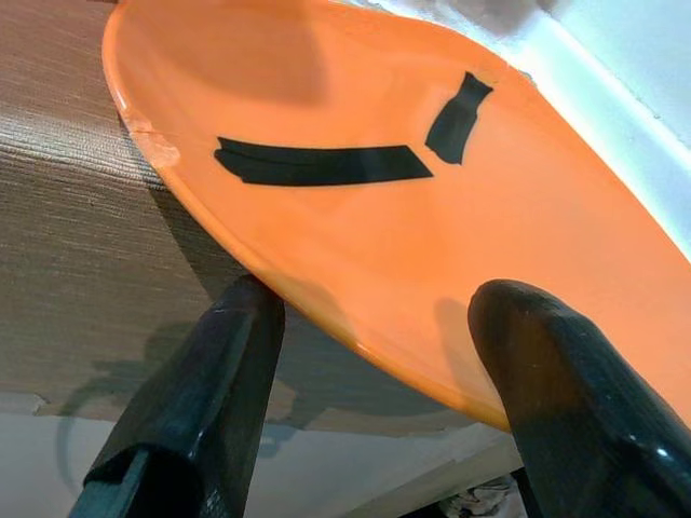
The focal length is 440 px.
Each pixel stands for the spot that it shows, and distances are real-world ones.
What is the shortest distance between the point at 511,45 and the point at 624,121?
0.462ft

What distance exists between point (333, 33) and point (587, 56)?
0.227m

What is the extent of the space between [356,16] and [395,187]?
0.390 ft

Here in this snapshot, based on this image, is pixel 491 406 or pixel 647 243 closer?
pixel 491 406

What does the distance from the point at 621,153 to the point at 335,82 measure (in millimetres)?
200

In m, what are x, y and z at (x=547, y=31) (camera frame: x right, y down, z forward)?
(0.164, -0.189, 0.360)

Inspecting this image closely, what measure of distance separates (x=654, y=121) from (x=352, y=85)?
204mm

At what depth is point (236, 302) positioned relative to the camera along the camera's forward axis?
0.080 meters

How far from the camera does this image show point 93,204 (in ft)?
0.377

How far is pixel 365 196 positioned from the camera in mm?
134

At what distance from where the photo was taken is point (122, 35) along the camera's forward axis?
10.7 centimetres

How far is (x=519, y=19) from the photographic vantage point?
39.2cm

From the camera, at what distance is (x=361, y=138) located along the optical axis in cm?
15.4

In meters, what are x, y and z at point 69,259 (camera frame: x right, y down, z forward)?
(-0.083, 0.000, 0.129)

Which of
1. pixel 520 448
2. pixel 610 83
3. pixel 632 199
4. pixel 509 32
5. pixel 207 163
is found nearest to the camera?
pixel 520 448

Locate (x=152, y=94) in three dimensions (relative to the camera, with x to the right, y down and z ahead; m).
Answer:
(-0.047, -0.040, 0.105)

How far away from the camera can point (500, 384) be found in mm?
90

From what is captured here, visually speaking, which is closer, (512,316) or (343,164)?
(512,316)

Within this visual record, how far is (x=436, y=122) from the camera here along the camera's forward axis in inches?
7.56

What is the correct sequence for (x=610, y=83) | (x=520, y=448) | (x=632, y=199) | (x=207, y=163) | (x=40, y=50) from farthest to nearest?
(x=610, y=83), (x=632, y=199), (x=40, y=50), (x=207, y=163), (x=520, y=448)

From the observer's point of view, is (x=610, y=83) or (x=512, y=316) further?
(x=610, y=83)

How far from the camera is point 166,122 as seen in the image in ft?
0.335

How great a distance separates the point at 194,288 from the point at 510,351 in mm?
103
